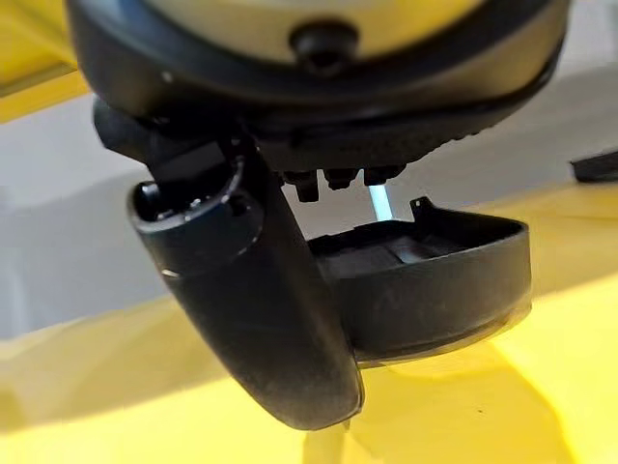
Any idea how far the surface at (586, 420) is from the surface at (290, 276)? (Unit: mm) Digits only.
114
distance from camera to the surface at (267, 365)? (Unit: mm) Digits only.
67
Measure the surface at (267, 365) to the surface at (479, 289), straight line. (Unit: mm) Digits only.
87
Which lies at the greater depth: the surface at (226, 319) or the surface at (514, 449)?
surface at (514, 449)
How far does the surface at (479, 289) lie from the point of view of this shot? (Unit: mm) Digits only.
110
